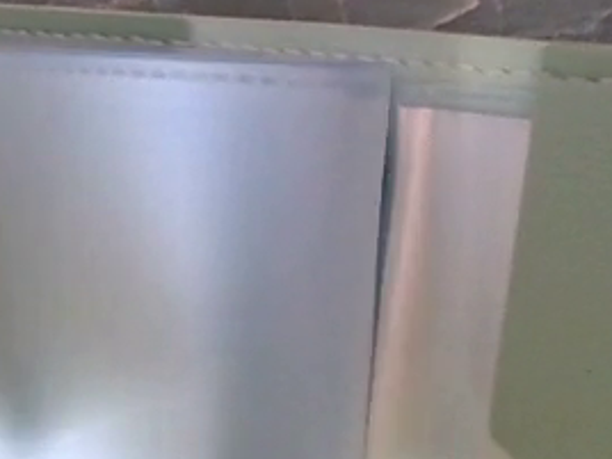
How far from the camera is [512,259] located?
10.0cm

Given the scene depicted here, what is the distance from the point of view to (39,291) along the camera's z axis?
125 mm

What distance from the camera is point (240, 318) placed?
0.114 metres

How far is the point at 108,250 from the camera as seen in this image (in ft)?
0.392

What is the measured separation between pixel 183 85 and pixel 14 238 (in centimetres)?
3.5

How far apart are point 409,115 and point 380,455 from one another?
0.136 feet

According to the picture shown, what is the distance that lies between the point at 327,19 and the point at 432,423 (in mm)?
49

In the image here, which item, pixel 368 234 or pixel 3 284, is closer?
pixel 368 234

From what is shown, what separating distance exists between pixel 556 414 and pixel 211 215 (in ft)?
0.156

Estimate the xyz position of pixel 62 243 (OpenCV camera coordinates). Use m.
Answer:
(-0.034, 0.002, 0.122)

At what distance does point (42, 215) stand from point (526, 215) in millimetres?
65

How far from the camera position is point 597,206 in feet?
0.313

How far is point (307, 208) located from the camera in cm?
10.8

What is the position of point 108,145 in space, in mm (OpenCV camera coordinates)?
(-26, -11, 117)

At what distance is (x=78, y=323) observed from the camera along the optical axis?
12.3 centimetres

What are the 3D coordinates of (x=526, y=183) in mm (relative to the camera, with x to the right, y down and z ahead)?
(24, -5, 98)

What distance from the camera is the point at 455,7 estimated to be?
99mm

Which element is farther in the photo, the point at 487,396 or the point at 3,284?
the point at 3,284

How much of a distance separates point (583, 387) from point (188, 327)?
0.050 m

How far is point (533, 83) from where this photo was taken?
3.80 inches
